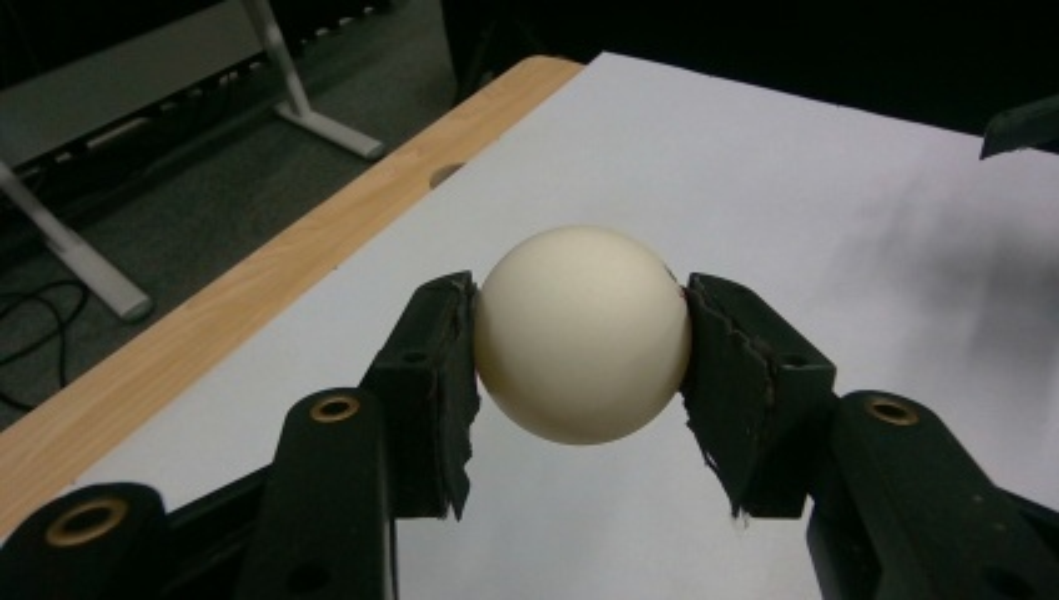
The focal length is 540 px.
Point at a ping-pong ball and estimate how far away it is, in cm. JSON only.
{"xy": [583, 323], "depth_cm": 9.1}
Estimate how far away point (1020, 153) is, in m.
0.45
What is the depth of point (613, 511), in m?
0.27
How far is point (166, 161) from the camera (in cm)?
166.1
